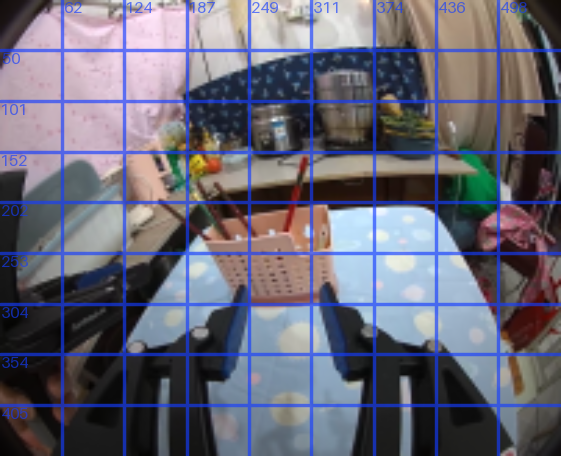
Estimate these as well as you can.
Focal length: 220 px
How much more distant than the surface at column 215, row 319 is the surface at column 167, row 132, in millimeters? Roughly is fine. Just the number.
997
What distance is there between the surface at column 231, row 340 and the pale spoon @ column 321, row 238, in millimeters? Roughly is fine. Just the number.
278
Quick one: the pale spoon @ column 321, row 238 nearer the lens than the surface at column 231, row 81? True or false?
True.
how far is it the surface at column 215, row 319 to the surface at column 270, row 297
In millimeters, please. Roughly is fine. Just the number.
277
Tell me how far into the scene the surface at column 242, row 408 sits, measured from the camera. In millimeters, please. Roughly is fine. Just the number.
220
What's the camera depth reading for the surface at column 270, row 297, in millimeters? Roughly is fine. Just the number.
355
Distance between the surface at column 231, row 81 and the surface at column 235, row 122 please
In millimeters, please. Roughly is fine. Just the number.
271
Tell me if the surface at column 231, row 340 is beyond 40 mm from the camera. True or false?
True.
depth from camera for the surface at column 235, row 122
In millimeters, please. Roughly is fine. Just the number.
1249
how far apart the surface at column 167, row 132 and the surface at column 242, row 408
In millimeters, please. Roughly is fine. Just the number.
1324
